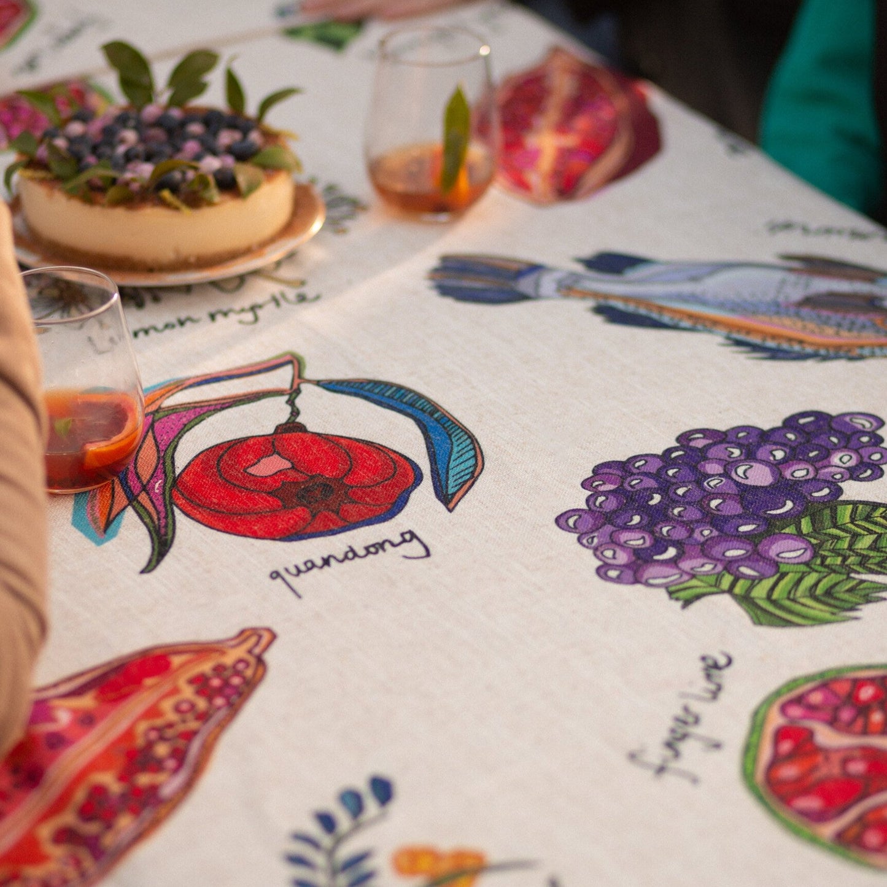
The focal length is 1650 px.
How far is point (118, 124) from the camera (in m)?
0.934
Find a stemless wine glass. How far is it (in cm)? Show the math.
Position in the image: (84, 377)
Edges: (72, 267), (99, 485)
Size in the image = √((99 - 72)² + (485 - 267)²) = 220 px
True size ≈ 10.2 cm
Depth = focal length × true size / size in the image = 1650 × 10.2 / 220 = 76.5 cm
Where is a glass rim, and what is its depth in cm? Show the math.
Position in the image: (428, 31)
Edges: (379, 44), (488, 45)
Size in the image = √((488 - 379)² + (45 - 44)²) = 109 px
True size ≈ 6.8 cm
Depth = focal length × true size / size in the image = 1650 × 6.8 / 109 = 102.9 cm
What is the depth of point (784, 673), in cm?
69.7
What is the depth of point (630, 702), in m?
0.682
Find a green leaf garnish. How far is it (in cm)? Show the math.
Position in the image: (455, 139)
Edges: (446, 193), (460, 86)
Size in the image = √((460 - 446)² + (193 - 86)²) = 108 px
True size ≈ 6.4 cm
Depth = focal length × true size / size in the image = 1650 × 6.4 / 108 = 97.8 cm
